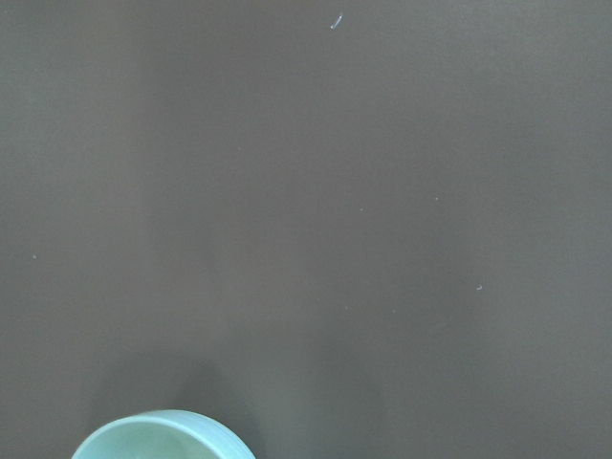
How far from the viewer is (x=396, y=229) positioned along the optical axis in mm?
263

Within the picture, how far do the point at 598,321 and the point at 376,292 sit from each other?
11.7 cm

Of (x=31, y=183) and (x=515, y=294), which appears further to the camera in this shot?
(x=31, y=183)

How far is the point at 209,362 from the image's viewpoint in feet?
0.967

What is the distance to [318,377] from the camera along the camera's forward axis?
10.79 inches

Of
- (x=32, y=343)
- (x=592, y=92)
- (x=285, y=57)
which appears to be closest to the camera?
(x=592, y=92)

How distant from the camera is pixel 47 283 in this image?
0.333m

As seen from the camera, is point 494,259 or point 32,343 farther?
point 32,343

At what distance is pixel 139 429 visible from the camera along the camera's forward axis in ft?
0.904

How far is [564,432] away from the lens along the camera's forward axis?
0.776 ft

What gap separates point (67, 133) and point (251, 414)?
0.243 meters

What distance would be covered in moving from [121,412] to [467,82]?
315mm

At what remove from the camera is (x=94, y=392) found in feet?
1.049

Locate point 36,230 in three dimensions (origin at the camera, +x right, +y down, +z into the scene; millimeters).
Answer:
(-206, 2, 336)

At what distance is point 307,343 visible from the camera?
276 mm

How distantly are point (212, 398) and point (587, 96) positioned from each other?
0.942ft

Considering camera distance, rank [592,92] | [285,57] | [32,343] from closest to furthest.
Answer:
[592,92] → [285,57] → [32,343]

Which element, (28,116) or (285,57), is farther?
(28,116)

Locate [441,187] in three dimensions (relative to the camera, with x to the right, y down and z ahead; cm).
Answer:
(7.8, -2.3, 25.6)

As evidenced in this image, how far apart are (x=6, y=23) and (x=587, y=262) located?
1.453 feet

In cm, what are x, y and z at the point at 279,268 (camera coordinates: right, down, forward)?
(-1.8, 2.6, 28.2)

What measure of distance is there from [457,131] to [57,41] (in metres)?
0.299

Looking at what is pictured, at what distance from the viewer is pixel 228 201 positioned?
0.961 feet
